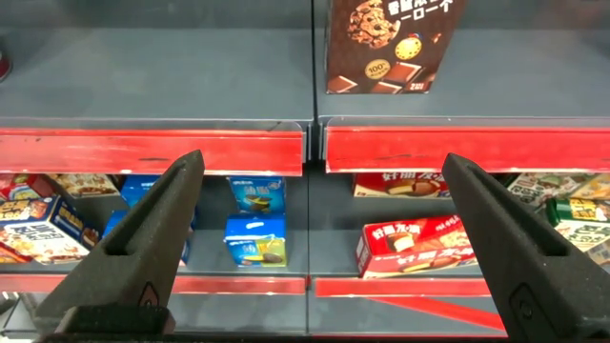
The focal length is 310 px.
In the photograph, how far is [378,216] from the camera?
2.170ft

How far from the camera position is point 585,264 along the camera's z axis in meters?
0.074

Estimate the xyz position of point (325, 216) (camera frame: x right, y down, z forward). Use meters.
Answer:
(0.045, 0.098, 0.664)

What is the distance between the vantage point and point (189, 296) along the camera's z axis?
760mm

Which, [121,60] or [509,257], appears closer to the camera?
[509,257]

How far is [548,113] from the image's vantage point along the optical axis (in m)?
0.257

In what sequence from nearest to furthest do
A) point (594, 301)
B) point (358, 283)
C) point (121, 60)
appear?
1. point (594, 301)
2. point (121, 60)
3. point (358, 283)

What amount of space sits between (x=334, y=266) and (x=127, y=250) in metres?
0.558

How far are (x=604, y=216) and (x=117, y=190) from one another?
88.4 cm

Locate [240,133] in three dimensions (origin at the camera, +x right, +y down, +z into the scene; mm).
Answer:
(-52, -30, 254)

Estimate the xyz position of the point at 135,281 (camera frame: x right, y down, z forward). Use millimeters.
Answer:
(-38, 25, 70)

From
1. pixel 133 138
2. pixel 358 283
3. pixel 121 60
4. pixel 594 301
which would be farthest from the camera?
pixel 358 283

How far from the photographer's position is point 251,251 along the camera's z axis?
540mm

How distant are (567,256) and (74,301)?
112 mm

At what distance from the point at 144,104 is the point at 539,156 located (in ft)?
1.123

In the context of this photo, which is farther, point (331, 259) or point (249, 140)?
point (331, 259)

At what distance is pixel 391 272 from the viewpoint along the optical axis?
565 millimetres

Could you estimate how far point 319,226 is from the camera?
2.137ft

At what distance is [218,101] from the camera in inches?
10.69

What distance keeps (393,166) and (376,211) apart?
420mm

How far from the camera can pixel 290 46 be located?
12.58 inches

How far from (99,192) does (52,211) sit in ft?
0.576

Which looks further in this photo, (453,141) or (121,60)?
(121,60)
